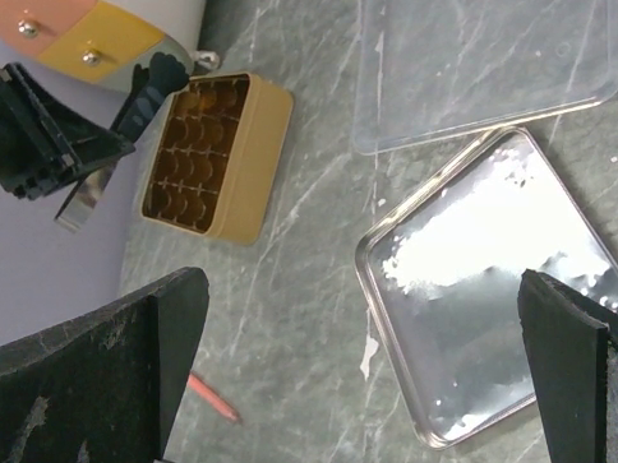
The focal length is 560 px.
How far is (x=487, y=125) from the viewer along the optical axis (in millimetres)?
416

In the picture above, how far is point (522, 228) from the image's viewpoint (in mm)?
375

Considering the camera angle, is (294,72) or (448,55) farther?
(294,72)

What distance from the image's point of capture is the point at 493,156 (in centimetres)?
40.6

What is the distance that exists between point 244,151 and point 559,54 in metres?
0.327

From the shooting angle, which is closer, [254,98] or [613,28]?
[613,28]

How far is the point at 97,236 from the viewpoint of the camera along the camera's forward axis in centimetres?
86.2

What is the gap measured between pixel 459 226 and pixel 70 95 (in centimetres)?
67.0

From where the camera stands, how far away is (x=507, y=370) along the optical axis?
364mm

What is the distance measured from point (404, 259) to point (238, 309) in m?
0.232

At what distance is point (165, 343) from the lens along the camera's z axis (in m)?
0.128

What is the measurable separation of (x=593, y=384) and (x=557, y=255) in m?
0.285

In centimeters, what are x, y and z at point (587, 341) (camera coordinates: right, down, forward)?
(5.0, 2.0, 9.4)

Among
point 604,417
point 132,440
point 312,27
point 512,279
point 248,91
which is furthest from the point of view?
point 312,27

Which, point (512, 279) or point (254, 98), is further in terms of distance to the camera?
point (254, 98)

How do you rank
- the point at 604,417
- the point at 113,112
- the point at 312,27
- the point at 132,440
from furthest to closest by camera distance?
1. the point at 113,112
2. the point at 312,27
3. the point at 132,440
4. the point at 604,417

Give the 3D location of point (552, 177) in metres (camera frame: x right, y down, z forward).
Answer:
(0.168, -0.037, 0.365)

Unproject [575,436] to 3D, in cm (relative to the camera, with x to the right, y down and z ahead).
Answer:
(5.1, 4.0, 10.1)

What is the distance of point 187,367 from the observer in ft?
0.470

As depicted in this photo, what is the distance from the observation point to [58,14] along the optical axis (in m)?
0.668

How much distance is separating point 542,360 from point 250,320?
0.491 m

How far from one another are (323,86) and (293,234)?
0.160 metres

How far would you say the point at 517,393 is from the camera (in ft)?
1.162
